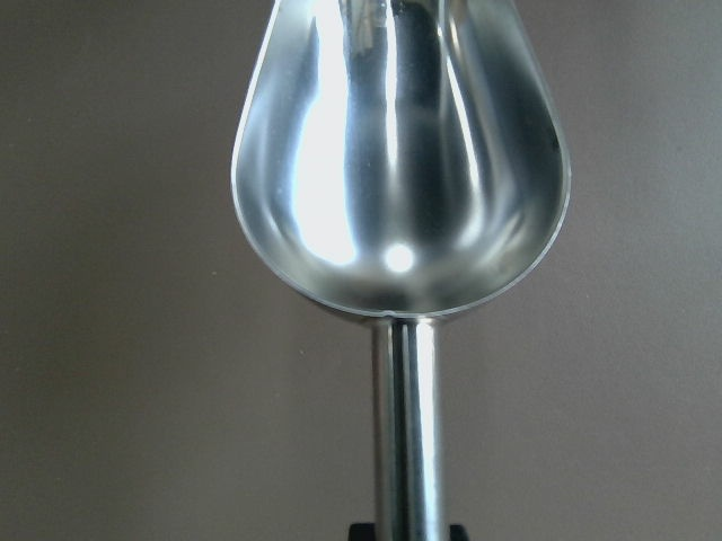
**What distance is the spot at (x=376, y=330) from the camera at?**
about 11.9 cm

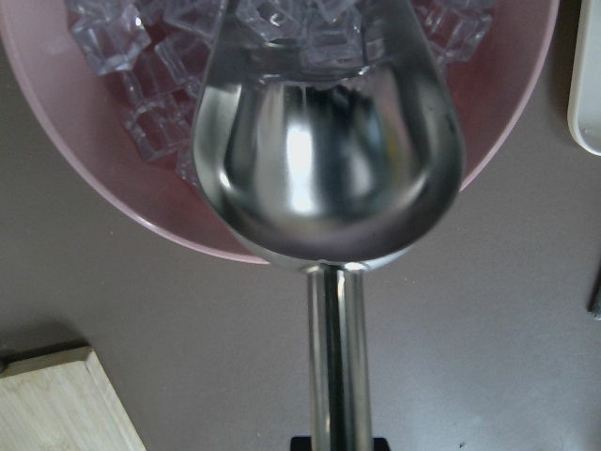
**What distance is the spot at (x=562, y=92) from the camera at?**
about 27.8 cm

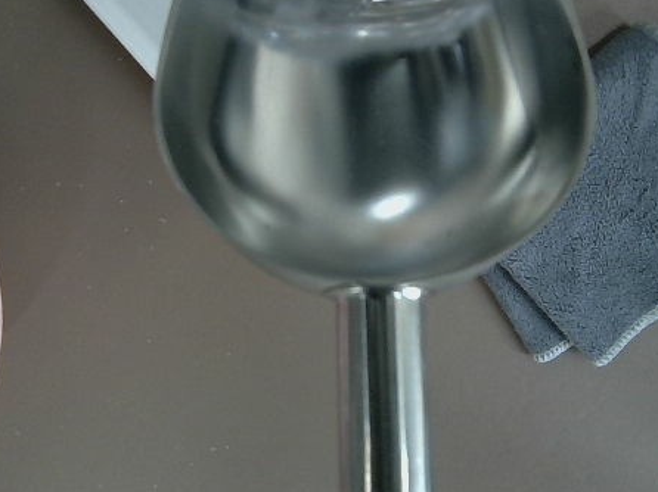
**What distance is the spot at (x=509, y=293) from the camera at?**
about 33.4 cm

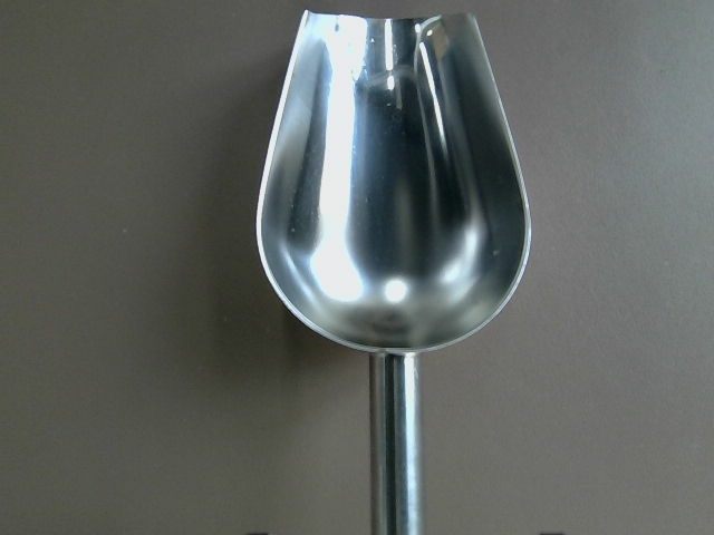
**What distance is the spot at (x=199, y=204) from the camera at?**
about 22.9 cm

